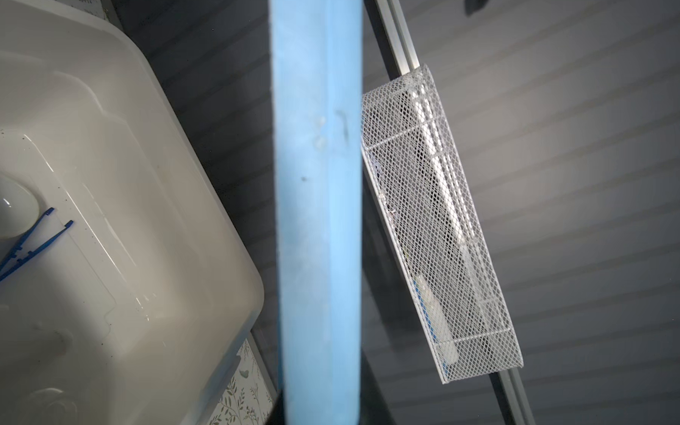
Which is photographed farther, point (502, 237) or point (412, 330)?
point (412, 330)

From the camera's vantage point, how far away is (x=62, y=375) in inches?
9.85

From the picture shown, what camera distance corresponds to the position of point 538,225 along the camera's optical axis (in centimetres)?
42.0

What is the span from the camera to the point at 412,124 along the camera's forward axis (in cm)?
30.9

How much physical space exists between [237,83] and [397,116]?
33.3cm

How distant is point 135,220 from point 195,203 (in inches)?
3.35

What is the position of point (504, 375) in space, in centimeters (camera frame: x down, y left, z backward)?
(26.5, -28.5, -45.5)

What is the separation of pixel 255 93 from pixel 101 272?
352mm

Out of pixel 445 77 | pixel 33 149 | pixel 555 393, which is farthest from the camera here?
pixel 555 393

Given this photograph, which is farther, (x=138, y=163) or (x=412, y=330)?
(x=412, y=330)

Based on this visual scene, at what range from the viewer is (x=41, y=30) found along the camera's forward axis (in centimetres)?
20.0

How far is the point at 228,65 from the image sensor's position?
473 millimetres

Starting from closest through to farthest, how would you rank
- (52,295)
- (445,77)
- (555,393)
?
1. (52,295)
2. (445,77)
3. (555,393)

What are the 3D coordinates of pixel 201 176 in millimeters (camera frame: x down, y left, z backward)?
(-38, 158, -285)

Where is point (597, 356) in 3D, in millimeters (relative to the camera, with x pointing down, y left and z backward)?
(222, -423, -437)

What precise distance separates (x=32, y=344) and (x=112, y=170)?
0.177 meters

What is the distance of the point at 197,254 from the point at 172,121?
0.464 feet

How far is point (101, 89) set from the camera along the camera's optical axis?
26.3cm

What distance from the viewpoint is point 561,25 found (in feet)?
1.220

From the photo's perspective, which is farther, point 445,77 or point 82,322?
point 445,77

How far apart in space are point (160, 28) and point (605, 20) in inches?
28.92

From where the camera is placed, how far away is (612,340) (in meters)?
0.429

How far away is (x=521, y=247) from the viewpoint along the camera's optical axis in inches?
16.94
